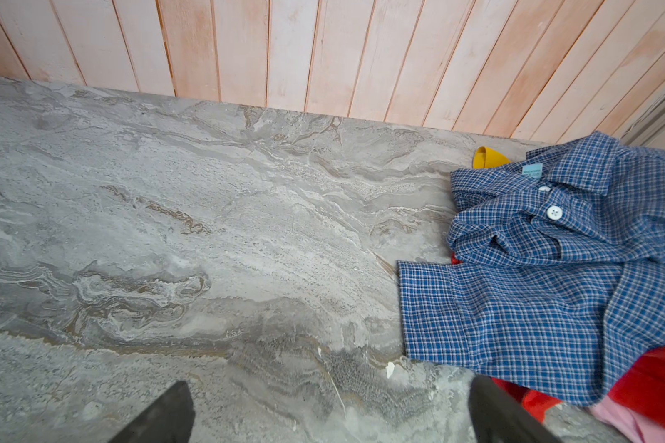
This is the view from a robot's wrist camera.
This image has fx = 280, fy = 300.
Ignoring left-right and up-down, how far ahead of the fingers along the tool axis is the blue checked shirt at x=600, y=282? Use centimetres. approximately 13.8 centimetres
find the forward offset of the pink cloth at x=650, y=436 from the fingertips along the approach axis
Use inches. approximately 2.8 inches
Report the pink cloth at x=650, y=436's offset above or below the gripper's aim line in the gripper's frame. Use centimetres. 15.4 centimetres down
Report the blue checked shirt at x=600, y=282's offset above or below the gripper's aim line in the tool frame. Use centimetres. 5.9 centimetres down
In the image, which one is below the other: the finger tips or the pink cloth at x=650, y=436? the pink cloth at x=650, y=436
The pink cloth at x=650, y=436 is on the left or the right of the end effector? right
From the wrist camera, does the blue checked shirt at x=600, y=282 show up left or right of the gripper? right
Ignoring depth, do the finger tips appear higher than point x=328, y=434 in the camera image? yes
